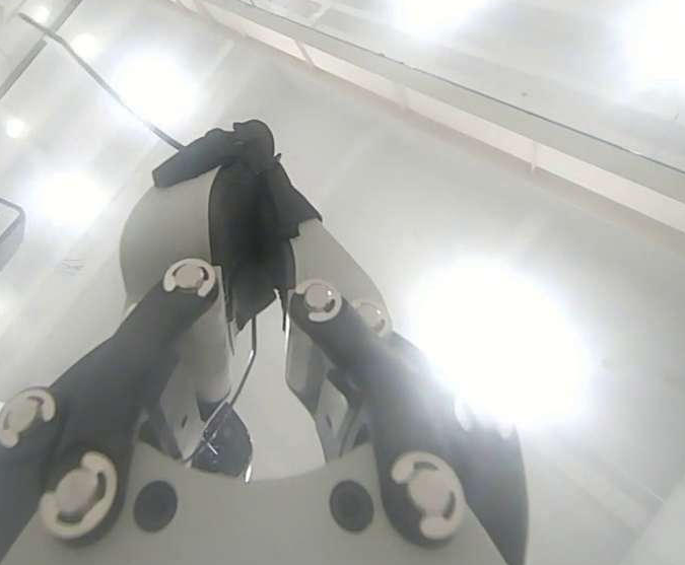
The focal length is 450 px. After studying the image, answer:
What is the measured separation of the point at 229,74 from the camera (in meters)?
4.897

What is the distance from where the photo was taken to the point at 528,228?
168.03 inches

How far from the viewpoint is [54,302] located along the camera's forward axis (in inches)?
183.90

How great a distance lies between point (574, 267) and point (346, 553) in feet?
14.878

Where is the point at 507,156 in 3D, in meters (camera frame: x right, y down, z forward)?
(1.448, -1.192, 4.240)

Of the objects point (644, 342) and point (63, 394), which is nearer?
point (63, 394)

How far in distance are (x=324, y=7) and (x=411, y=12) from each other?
39.09 inches

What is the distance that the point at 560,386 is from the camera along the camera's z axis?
430.1 centimetres

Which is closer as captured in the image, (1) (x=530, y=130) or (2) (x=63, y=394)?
(2) (x=63, y=394)

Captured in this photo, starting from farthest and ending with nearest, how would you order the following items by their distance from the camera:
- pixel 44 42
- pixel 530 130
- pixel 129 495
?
pixel 44 42, pixel 530 130, pixel 129 495

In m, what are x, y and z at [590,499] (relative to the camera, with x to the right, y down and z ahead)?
(1.780, 1.520, 4.265)

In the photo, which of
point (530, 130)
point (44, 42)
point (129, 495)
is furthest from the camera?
point (44, 42)

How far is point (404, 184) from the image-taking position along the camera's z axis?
14.682ft

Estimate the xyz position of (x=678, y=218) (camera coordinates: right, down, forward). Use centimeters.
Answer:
(236.4, -54.5, 371.9)

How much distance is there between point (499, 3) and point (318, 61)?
178.3cm

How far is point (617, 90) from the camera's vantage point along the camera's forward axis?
3.508 m

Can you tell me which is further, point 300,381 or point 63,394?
point 300,381

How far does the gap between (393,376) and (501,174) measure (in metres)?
4.542

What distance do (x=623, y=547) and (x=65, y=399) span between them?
493.0cm

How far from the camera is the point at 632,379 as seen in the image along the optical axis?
13.535 ft

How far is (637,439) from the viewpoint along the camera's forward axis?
4.147m

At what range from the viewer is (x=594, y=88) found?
140.40 inches

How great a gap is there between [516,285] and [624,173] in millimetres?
1216
